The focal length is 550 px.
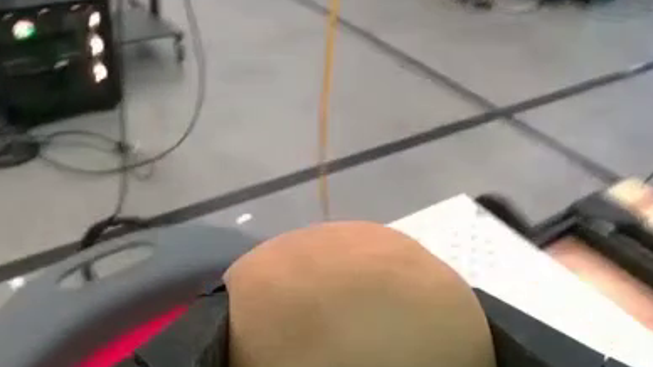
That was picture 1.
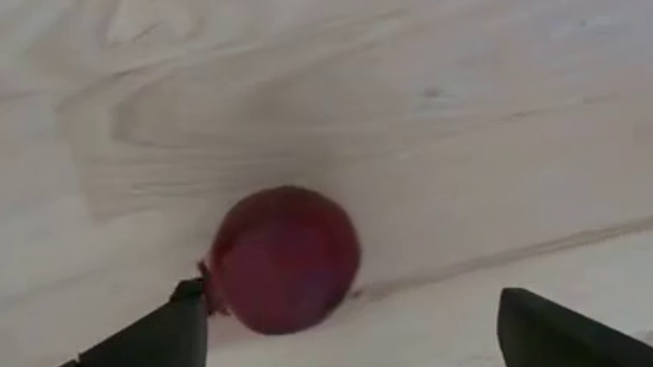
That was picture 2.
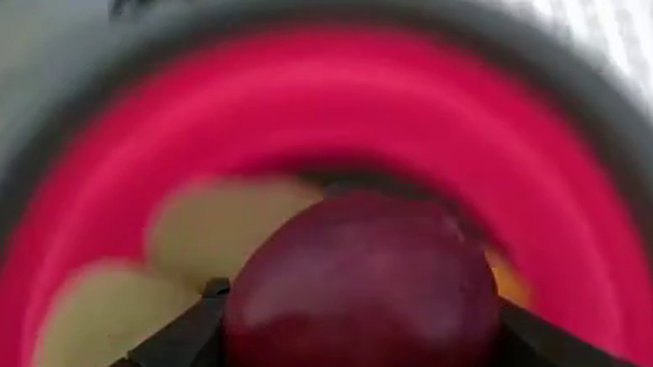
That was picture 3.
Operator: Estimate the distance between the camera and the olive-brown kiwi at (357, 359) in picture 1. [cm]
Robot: 7 cm
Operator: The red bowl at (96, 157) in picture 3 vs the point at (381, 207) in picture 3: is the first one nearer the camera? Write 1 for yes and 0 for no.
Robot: 0
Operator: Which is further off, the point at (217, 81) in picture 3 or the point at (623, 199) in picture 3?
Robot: The point at (217, 81) in picture 3
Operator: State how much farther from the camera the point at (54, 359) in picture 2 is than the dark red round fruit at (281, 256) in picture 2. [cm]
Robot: 4 cm
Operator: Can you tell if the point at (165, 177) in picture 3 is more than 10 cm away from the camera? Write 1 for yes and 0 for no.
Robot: 1
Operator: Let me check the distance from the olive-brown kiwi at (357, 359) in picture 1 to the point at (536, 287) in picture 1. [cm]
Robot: 28 cm
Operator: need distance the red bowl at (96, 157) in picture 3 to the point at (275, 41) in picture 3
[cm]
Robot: 7 cm
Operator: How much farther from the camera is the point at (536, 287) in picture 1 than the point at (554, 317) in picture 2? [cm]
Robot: 23 cm
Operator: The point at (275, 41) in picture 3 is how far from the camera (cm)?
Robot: 17 cm
